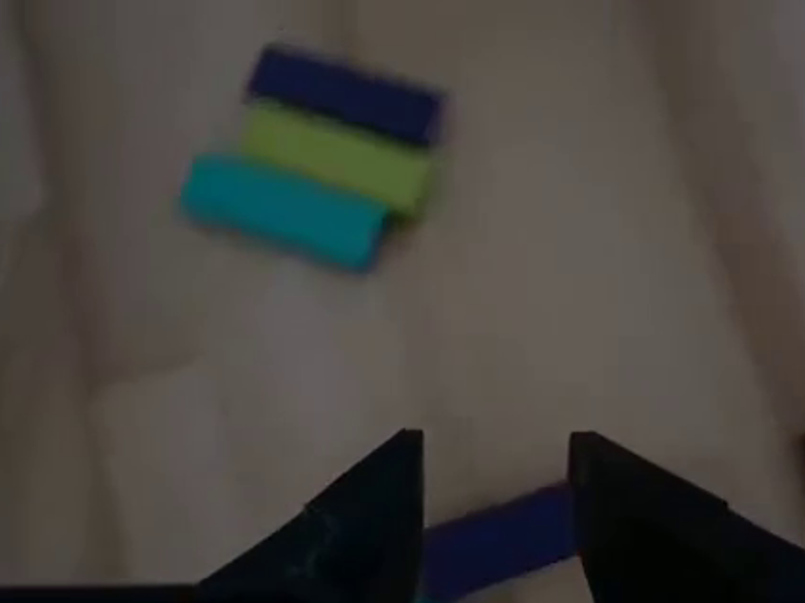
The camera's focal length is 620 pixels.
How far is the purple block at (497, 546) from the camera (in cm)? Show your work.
Actual size ≈ 2.5 cm
Opposite edges: (483, 508), (509, 580)
Size in the image = √((509 - 483)² + (580 - 508)²) = 77 px
Depth = focal length × actual size / size in the image = 620 × 2.5 / 77 = 20.1 cm
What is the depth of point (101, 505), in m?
0.23
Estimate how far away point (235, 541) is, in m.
0.22
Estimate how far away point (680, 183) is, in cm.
24.2
